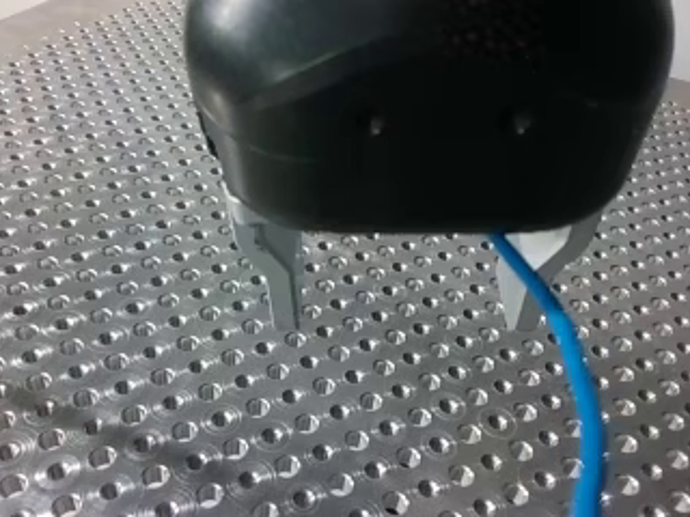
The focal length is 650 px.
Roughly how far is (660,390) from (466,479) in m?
0.106

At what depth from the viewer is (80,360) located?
0.259 m

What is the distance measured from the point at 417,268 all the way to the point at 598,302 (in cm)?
9.4

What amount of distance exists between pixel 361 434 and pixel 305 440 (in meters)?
0.022

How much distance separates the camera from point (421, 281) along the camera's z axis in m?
0.324

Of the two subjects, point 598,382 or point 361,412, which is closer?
point 361,412

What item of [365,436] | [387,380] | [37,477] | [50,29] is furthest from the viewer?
[50,29]

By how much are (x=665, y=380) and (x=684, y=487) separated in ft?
0.189

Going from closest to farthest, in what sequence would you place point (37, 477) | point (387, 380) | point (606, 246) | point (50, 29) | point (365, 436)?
point (37, 477), point (365, 436), point (387, 380), point (606, 246), point (50, 29)

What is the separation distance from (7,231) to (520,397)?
249mm

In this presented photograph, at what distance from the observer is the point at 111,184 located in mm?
360

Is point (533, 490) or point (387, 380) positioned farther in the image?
point (387, 380)

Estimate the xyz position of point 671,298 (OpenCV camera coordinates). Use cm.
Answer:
(16.9, 2.1, 33.9)

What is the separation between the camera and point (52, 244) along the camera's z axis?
1.033ft

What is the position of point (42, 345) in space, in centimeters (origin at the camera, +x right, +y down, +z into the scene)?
(-12.1, 3.5, 26.3)

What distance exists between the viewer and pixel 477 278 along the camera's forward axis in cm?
33.1

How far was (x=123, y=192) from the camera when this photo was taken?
35.3 cm

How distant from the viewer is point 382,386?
10.49 inches

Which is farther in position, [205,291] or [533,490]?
[205,291]

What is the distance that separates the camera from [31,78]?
17.55 inches

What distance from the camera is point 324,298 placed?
306mm

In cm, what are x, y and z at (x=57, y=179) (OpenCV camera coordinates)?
(-15.5, -4.2, 35.8)

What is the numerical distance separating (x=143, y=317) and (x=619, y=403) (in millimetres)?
207
